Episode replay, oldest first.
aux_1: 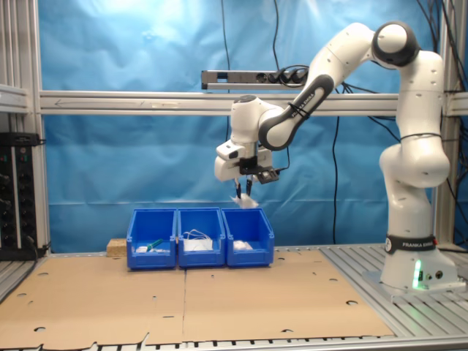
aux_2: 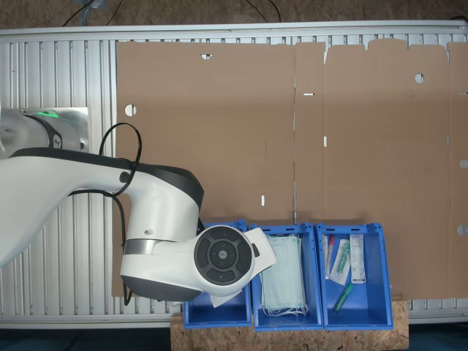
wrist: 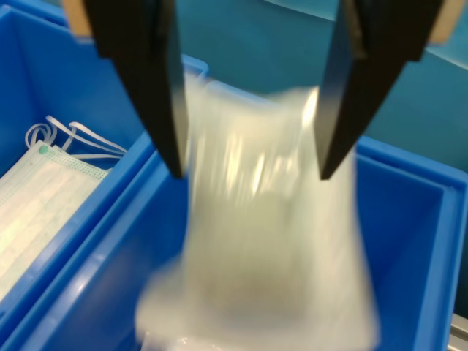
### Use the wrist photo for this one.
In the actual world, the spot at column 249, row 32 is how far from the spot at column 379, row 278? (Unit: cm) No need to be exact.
24

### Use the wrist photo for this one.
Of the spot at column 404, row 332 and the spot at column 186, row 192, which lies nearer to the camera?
spot at column 404, row 332

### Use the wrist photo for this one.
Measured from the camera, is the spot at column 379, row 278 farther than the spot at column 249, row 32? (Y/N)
N

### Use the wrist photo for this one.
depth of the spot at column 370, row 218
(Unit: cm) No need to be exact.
26

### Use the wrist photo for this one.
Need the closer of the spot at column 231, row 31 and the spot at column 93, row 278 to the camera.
spot at column 93, row 278

